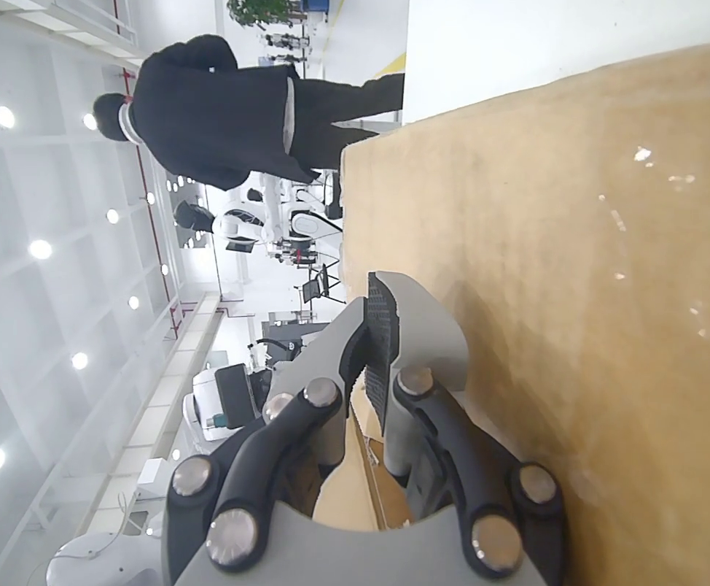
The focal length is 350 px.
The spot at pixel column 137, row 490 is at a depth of 16 feet.
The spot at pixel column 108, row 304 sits 18 feet from the camera.
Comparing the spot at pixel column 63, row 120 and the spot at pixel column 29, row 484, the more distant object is the spot at pixel column 63, row 120.
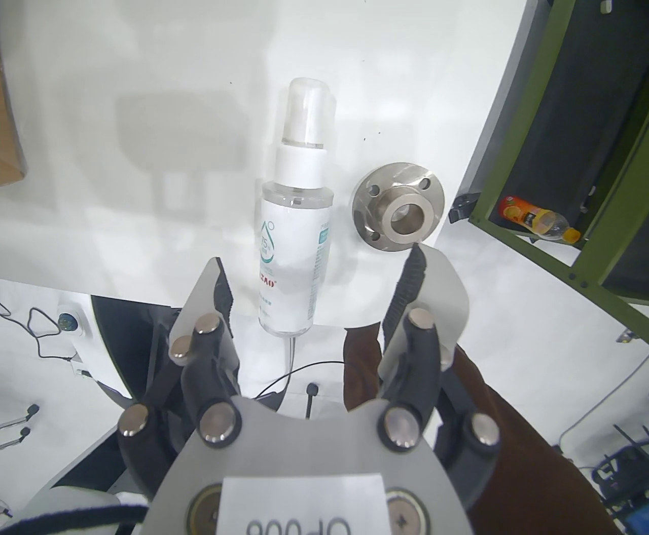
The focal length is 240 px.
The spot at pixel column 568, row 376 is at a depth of 4 feet.
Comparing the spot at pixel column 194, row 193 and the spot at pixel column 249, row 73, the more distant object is the spot at pixel column 194, row 193.
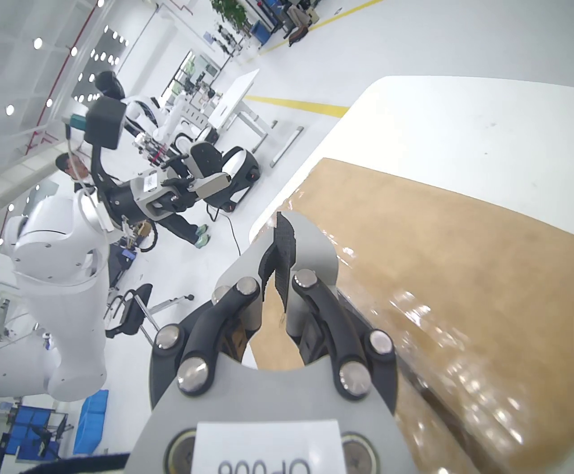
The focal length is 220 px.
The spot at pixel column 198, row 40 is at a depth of 18 feet.
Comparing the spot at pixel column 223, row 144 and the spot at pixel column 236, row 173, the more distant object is the spot at pixel column 223, row 144.
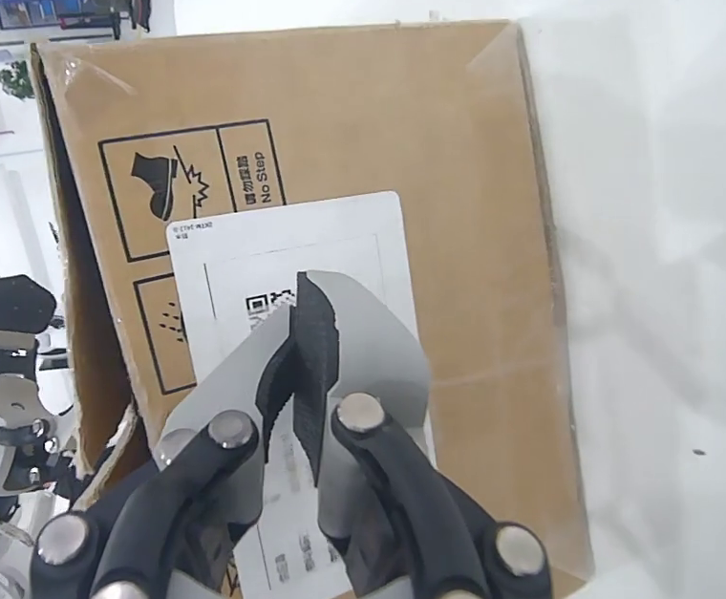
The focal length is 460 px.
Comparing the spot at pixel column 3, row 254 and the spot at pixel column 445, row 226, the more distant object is the spot at pixel column 3, row 254.
